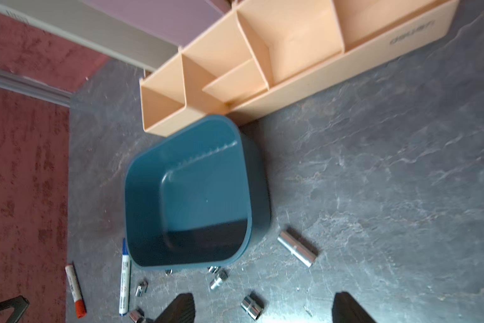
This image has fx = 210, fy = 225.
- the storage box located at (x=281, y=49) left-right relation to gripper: right
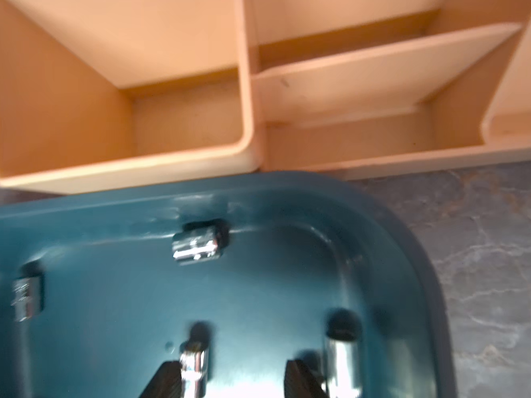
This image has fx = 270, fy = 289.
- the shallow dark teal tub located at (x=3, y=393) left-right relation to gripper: left
